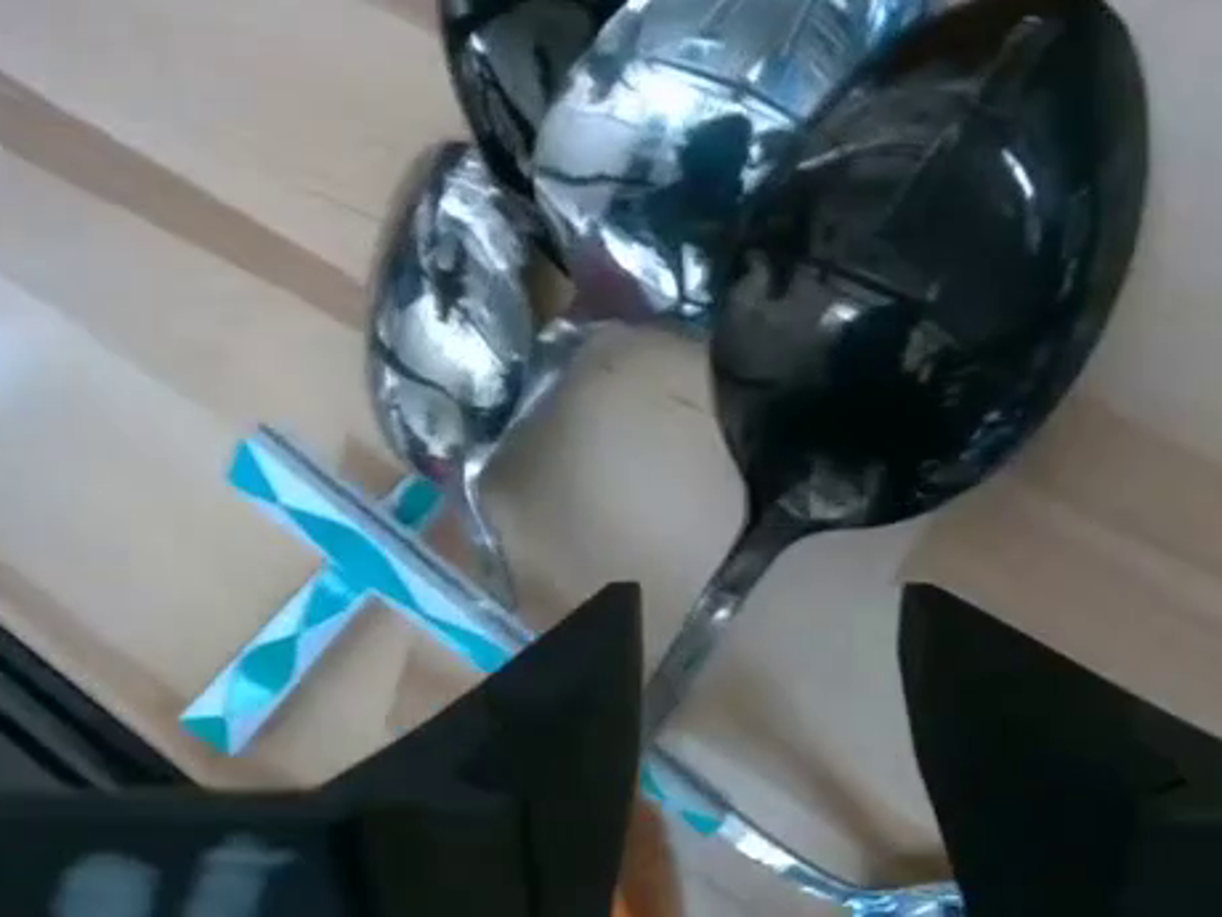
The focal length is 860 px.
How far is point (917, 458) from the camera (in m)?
0.098
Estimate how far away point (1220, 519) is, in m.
0.109
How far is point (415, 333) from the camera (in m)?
0.130
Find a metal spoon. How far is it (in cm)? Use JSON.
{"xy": [939, 232], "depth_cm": 8.9}
